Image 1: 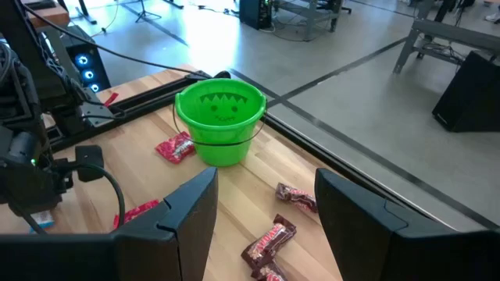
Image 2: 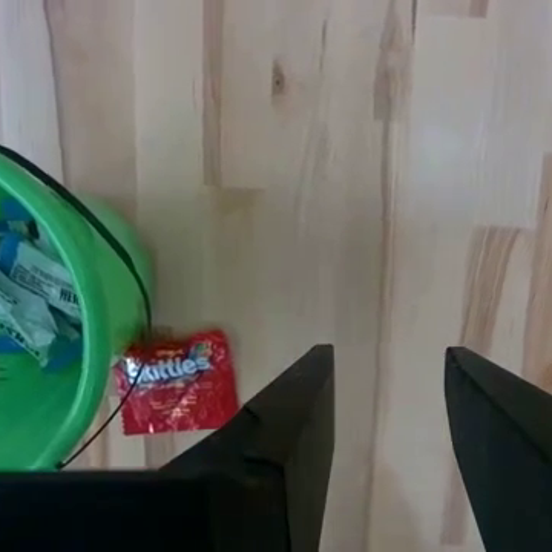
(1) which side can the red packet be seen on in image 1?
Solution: left
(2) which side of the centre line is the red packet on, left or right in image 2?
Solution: left
